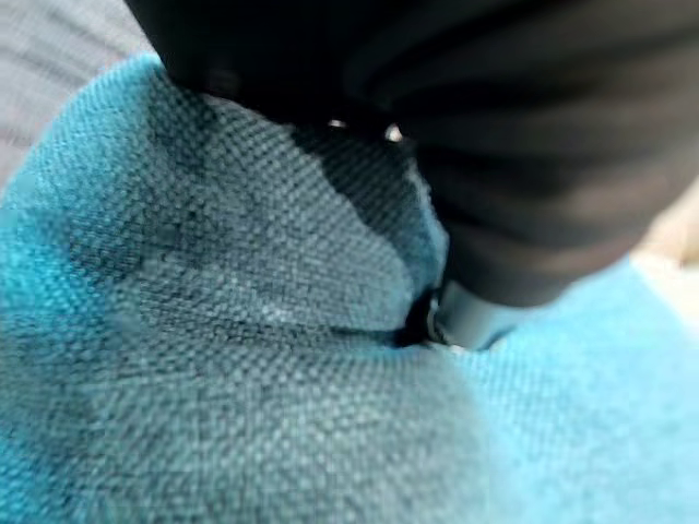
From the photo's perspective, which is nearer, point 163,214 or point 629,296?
point 163,214

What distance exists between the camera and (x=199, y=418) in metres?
0.066

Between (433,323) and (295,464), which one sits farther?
(433,323)

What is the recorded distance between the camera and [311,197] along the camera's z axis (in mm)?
75

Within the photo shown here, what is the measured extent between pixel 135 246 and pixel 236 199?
0.023 m

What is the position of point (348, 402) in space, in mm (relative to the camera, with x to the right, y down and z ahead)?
(-2, 25, 71)

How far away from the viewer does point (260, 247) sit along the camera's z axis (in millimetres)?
72

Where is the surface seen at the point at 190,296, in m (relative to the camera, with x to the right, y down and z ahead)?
(-0.035, 0.003, 0.072)

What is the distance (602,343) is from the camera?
0.114m

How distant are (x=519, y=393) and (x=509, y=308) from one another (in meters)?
0.028

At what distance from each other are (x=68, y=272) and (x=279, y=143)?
52 millimetres

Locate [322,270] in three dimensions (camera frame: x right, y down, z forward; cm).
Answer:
(-0.7, -0.3, 7.5)

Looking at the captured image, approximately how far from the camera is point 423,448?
7.1 cm

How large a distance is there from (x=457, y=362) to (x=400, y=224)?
39mm

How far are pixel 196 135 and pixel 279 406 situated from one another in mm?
60

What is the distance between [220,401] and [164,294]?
0.025 m

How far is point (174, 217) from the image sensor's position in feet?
0.235

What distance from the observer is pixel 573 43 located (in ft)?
0.126

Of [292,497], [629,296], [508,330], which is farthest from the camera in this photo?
[629,296]

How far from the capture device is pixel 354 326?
0.079 m

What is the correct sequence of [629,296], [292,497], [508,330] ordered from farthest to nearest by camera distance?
1. [629,296]
2. [508,330]
3. [292,497]

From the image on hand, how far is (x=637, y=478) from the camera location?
3.65 inches
